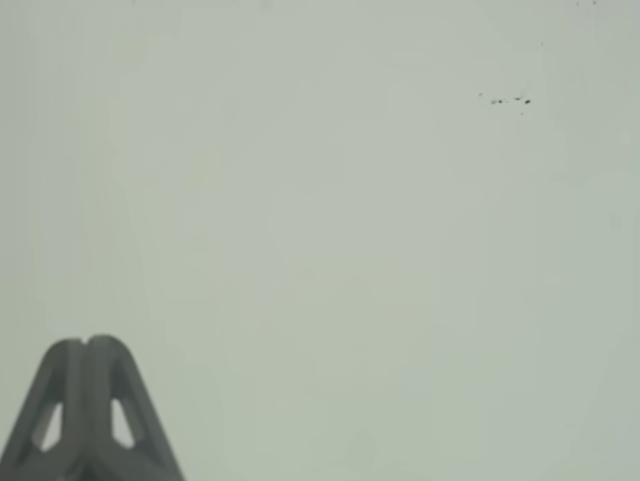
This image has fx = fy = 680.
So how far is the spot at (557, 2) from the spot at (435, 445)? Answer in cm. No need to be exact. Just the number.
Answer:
38
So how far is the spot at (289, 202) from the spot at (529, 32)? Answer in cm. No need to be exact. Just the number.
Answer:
20
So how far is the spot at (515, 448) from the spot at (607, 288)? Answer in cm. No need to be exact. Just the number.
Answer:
17
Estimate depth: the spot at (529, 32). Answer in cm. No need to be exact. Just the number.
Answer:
55
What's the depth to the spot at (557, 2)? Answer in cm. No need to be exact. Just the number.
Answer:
55
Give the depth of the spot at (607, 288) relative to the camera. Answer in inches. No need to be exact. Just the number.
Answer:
25
